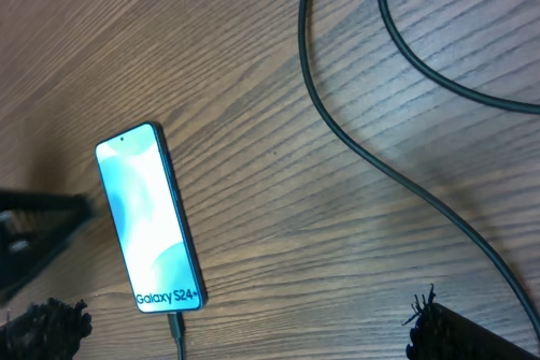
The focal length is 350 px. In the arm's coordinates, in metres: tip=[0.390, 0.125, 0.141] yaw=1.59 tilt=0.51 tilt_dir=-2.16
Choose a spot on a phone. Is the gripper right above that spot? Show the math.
Phone: at (137, 170)
Going straight down, the gripper lands at: (346, 215)
Error right in the picture ≈ -0.172 m
Error up in the picture ≈ 0.023 m
Picture right, in the arm's axes = (cos(yaw), sin(yaw)) = (cos(1.59), sin(1.59)) = (-0.019, 1.000)
Picture up, in the arm's axes = (-sin(yaw), cos(yaw)) = (-1.000, -0.019)
Move = error right · picture right + error up · picture up = -0.172 · (-0.019, 1.000) + 0.023 · (-1.000, -0.019) = (-0.020, -0.172) m
Target = tip + move = (0.390, 0.125) + (-0.020, -0.172) = (0.370, -0.047) m
Length of the move = √((-0.020)² + (-0.172)²) = 0.173 m
Lined up (within 0.02 m)? 0.173 ≥ 0.02, so no
